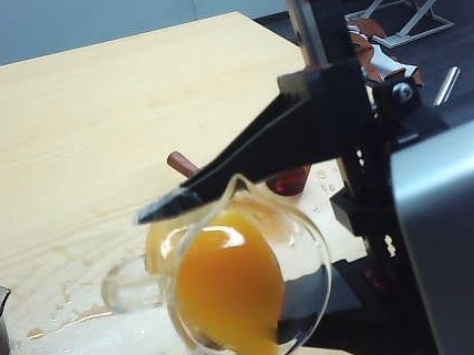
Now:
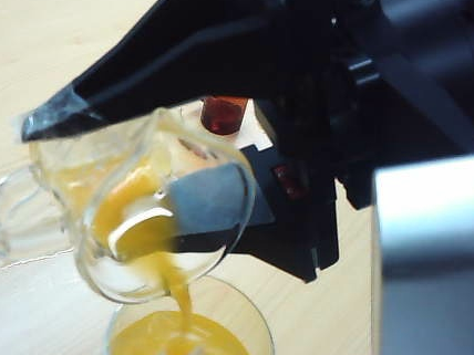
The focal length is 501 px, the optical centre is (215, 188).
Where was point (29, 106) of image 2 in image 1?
[105, 166]
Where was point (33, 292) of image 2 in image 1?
[105, 346]
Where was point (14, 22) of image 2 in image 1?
[95, 88]
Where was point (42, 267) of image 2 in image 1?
[114, 321]
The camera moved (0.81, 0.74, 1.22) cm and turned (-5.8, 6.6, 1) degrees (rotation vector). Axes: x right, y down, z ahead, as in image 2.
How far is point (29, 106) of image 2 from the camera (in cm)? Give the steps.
In image 1: (105, 166)
Lens distortion: small
Without the rotation = (105, 166) rotated by (5.8, -6.6, -1) degrees = (40, 116)
Shift in x = 40 - 29 = 11 px
Pixels from centre = 40 - 215 = -175 px
Depth = (focal length × move right - pixels from centre × move ahead) / shift = (501 × 0.81 - (-175) × 1.22) / 11 = (405.81 - (-213.5)) / 11 = 619.31 / 11 = 56.3 cm
